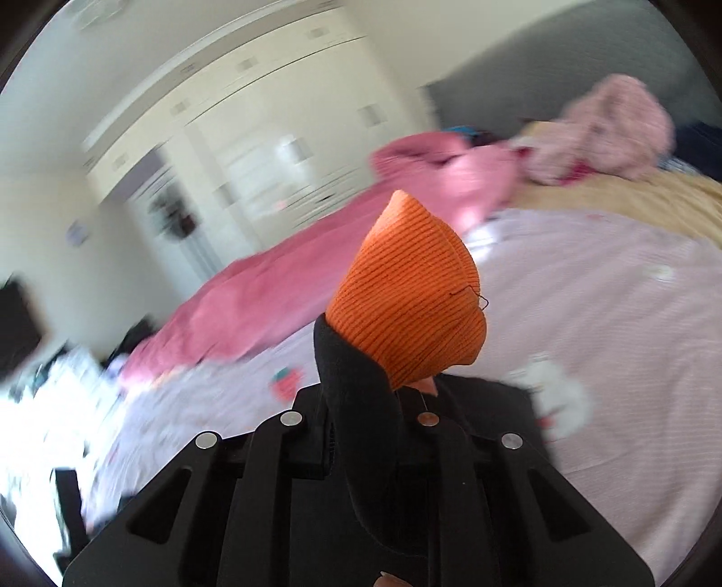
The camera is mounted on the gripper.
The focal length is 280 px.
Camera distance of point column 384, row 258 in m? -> 0.09 metres
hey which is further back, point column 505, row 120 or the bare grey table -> not found
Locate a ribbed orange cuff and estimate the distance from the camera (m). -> column 411, row 298, 0.09 metres
